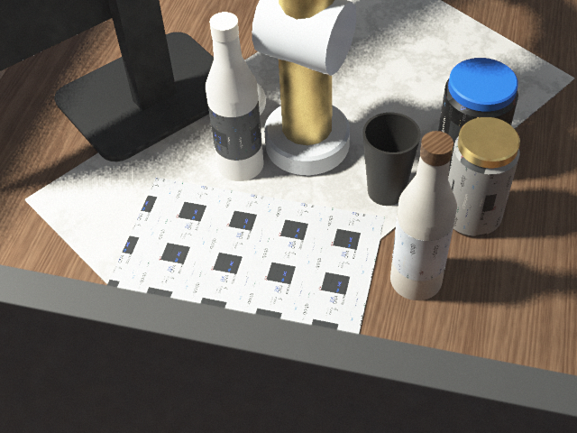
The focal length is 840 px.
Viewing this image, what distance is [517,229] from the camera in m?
1.01

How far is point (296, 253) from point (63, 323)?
59.3 cm

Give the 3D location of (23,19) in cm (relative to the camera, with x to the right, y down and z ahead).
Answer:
(-30.1, -22.4, 96.0)

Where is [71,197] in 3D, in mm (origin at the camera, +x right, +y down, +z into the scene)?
(-273, -24, 1059)

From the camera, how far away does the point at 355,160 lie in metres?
1.08

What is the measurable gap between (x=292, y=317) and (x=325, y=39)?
309 mm

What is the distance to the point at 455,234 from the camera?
100.6 cm

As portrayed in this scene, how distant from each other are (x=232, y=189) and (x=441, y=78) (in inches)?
13.62

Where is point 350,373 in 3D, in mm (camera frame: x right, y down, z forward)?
(28, 72, 382)

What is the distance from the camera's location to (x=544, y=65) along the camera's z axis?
3.874 ft

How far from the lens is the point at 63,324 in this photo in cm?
41.4

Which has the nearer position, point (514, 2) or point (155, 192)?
point (155, 192)

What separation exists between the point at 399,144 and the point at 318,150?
0.10 meters

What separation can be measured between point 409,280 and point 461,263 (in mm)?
90

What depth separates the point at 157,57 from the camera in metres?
1.09

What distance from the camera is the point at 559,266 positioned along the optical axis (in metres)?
0.97

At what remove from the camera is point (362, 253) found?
38.97 inches

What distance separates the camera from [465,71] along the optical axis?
0.98 metres

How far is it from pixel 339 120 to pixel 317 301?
0.26 metres
